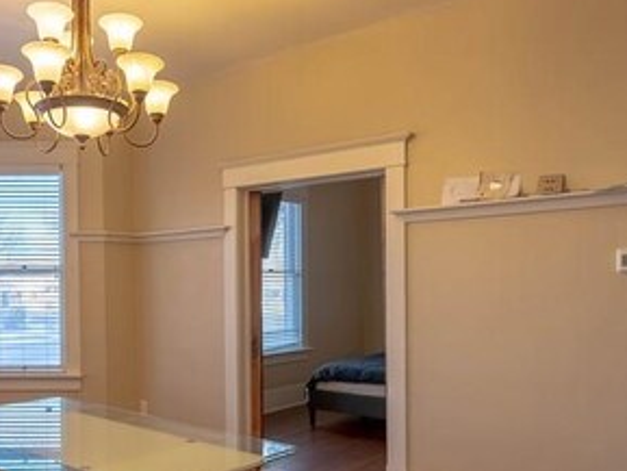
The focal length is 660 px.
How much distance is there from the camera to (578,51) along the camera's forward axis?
346cm

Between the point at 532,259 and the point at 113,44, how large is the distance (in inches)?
88.1

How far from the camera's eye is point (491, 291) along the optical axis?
11.8 feet

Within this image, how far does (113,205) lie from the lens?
4955 millimetres

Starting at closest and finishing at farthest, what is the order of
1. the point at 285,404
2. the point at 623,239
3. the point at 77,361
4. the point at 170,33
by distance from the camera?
the point at 623,239 → the point at 170,33 → the point at 77,361 → the point at 285,404

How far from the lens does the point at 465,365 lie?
145 inches

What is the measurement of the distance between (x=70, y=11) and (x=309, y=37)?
191cm

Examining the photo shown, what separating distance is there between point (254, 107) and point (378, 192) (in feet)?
14.3

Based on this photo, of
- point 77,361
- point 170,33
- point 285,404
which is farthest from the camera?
point 285,404

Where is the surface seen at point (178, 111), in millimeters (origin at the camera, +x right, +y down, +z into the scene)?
(-1004, -897, 4822)

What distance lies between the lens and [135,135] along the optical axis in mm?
5116

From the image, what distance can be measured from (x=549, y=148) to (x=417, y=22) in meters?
1.01

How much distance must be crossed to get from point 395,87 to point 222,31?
1051 millimetres

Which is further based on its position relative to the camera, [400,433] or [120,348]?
[120,348]

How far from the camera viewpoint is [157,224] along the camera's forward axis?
16.2 ft

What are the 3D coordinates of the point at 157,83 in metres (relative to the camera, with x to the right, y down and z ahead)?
(-0.63, -0.60, 2.60)

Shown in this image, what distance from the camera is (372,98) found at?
13.1 feet

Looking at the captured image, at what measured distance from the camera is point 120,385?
16.0ft

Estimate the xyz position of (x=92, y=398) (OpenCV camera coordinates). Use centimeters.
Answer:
(-168, 123, 472)

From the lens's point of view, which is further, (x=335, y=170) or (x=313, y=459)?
(x=313, y=459)

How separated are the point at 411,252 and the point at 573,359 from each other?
96 cm

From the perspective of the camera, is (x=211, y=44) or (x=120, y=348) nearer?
(x=211, y=44)

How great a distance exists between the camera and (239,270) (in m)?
4.52
